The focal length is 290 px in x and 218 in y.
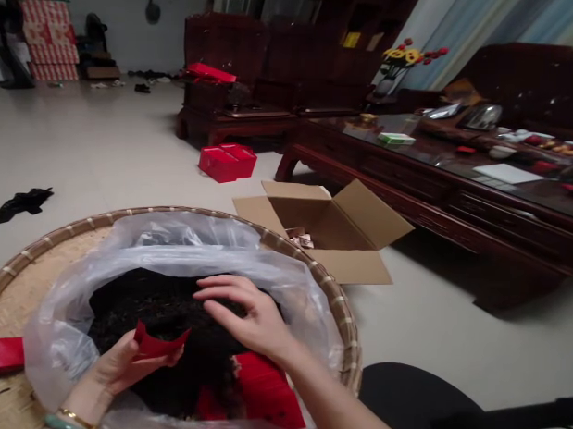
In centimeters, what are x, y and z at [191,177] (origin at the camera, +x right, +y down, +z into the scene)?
(-60.5, -32.4, 179.6)

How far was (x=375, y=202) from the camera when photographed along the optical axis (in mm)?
1196

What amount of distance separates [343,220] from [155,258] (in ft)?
3.148

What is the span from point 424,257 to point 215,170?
124.1cm

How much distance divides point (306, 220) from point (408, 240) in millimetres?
481

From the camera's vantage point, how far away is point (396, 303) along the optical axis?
1395mm

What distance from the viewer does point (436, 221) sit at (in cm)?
149.6

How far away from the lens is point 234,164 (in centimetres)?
181.9

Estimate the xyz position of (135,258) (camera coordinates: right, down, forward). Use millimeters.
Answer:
(-228, 92, 404)

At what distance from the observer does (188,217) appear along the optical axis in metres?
0.631

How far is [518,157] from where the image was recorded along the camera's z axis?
5.637ft

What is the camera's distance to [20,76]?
10.231ft

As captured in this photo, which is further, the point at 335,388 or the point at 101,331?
the point at 101,331

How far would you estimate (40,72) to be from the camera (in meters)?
3.467

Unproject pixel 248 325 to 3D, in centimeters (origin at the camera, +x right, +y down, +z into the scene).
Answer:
(-3.9, 15.4, 30.4)

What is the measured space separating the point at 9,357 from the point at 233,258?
0.413 metres

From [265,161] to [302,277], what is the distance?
1.798 metres

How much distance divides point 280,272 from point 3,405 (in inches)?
20.02

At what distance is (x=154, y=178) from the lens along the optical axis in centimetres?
168.3
